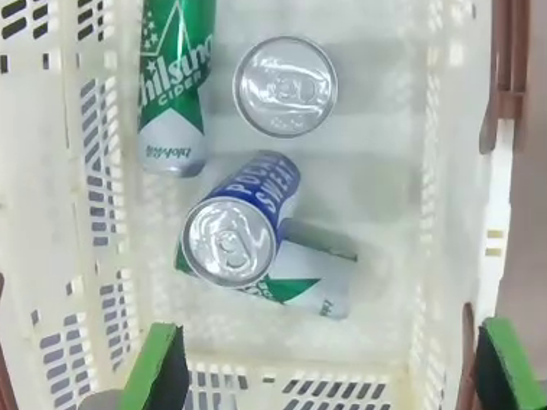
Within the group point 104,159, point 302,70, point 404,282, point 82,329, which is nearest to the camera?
point 302,70

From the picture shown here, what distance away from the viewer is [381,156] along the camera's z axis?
380mm

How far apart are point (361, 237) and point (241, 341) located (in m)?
0.139

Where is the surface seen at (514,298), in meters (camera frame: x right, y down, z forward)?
(0.197, 0.077, 0.394)

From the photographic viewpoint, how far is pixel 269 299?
1.369 ft

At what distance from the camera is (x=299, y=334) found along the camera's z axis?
16.91 inches

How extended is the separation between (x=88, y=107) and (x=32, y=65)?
0.073 metres

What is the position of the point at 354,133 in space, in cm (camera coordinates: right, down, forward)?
(5.9, -5.2, 37.9)

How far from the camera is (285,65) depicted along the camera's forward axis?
0.825 ft

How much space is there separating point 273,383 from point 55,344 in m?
0.180

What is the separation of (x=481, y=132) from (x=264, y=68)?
0.112 metres

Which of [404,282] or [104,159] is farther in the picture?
[404,282]

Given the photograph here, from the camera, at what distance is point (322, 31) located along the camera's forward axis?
36.2 cm

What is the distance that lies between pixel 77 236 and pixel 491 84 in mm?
271

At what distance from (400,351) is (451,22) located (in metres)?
0.270

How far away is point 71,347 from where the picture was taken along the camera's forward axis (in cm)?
32.7

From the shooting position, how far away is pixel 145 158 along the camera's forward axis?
0.360 meters

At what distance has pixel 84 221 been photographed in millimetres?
343

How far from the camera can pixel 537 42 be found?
340mm

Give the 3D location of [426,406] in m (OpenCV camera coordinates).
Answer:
(0.096, 0.129, 0.309)

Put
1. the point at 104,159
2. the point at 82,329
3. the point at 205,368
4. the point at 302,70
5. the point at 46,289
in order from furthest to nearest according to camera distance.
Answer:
the point at 205,368 > the point at 104,159 > the point at 82,329 > the point at 46,289 > the point at 302,70

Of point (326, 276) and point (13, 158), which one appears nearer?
point (13, 158)

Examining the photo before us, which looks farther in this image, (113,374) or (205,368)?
(205,368)
